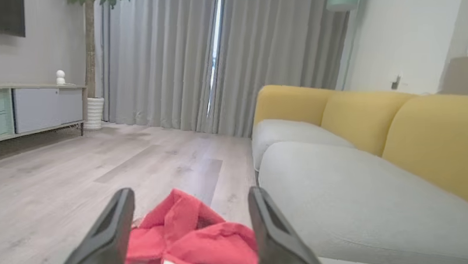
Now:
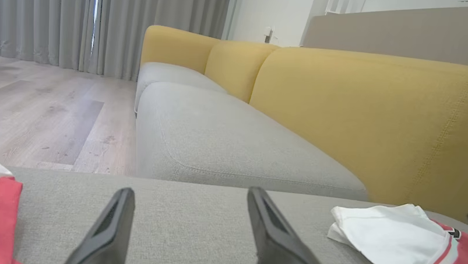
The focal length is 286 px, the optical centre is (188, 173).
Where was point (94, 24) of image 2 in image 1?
[210, 90]
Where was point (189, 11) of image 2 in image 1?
[299, 67]
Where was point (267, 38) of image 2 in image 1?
[394, 85]
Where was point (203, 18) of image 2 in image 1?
[315, 71]
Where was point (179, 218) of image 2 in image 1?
out of view
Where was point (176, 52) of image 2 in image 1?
[290, 108]
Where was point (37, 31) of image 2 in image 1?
[163, 102]
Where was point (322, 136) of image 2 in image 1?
out of view
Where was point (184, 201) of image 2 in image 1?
out of view
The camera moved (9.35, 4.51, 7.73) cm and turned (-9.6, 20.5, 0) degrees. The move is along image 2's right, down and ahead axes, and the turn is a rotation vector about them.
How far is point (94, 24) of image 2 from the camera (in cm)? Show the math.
Same point in image 1: (210, 90)
Lens distortion: small
Without the rotation = (210, 90) rotated by (9.6, -20.5, 0) degrees = (103, 30)
Shift in x = 103 - 94 = 9 px, too small to triangulate
Estimated depth ≈ 316.7 cm
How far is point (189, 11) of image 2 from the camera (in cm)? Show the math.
Same point in image 1: (299, 67)
Lens distortion: small
Without the rotation = (299, 67) rotated by (9.6, -20.5, 0) degrees = (195, 18)
Shift in y = 18 - 11 = 7 px, too small to triangulate
Estimated depth ≈ 325.0 cm
